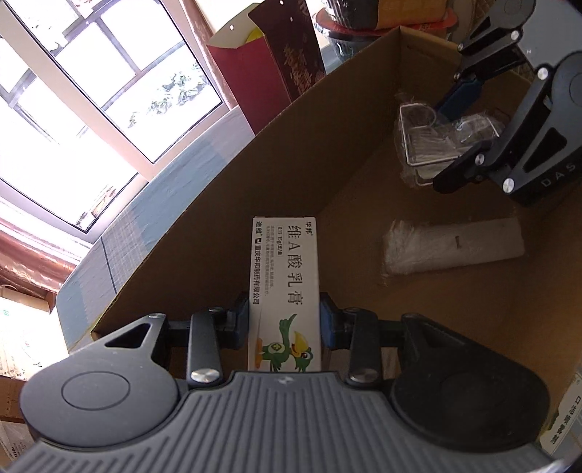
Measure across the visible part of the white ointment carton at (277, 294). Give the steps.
Real size ≈ 3.4 cm
Edge pixels: (249, 294), (319, 294)
Size in the image = 319 − 249 = 70 px
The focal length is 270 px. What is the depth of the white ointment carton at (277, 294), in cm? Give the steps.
Distance from the camera = focal length × real size ÷ size in the image = 270 × 3.4 ÷ 70 = 13.1 cm
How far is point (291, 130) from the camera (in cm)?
16.6
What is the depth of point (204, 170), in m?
0.334
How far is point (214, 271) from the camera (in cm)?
19.0
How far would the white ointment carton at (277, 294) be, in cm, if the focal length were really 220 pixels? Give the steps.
Distance from the camera = focal length × real size ÷ size in the image = 220 × 3.4 ÷ 70 = 10.7 cm
